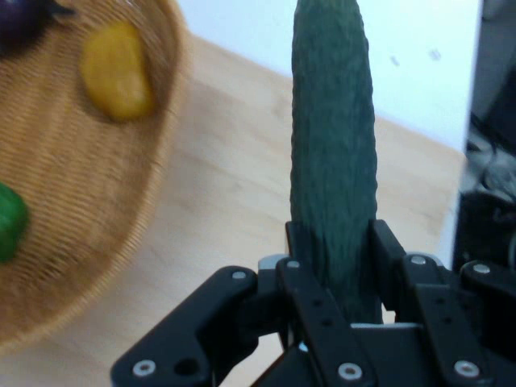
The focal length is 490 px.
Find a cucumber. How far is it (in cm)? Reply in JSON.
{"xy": [335, 160], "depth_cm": 19.2}
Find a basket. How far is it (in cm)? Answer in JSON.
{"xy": [89, 242], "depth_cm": 41.4}
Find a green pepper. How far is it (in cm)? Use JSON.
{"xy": [10, 222], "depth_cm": 36.5}
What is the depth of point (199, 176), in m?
0.449
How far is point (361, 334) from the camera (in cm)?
11.8
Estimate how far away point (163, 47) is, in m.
0.438
